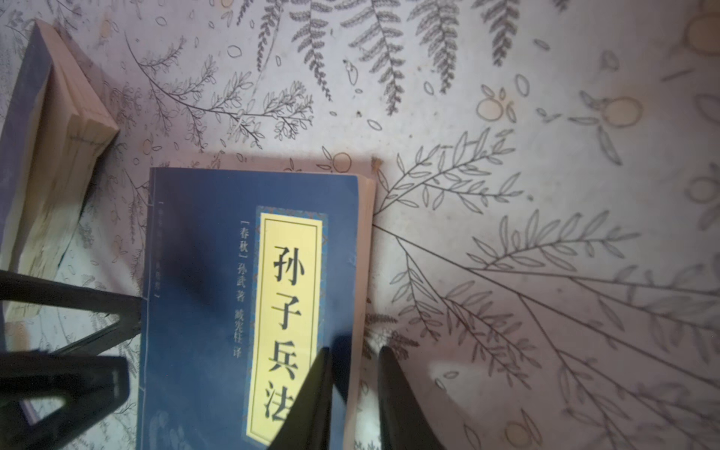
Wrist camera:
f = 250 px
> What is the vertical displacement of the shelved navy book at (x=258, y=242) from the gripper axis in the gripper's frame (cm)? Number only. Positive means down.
-2.9
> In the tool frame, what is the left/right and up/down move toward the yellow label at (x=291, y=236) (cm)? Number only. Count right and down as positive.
(-2.8, -3.5)
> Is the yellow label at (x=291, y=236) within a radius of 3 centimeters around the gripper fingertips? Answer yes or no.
no
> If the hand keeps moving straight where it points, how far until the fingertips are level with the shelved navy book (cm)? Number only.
3.5
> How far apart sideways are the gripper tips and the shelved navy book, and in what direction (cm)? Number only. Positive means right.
-4.5
